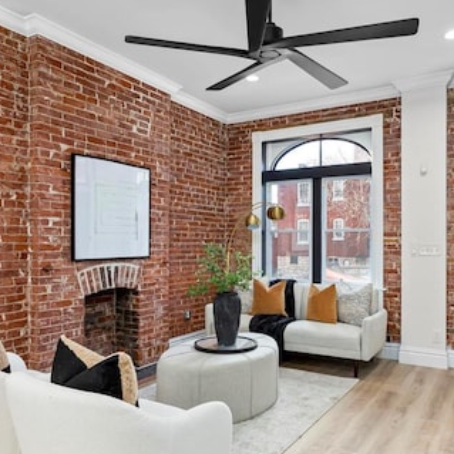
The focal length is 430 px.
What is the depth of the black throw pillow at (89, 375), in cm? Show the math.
Edge pixels: (53, 359), (137, 382)
Actual size ≈ 35.7 cm
Size in pixels = √((137 - 53)² + (382 - 359)²) = 87 px
Distance = focal length · actual size / size in pixels = 430 · 35.7 / 87 = 176.4 cm
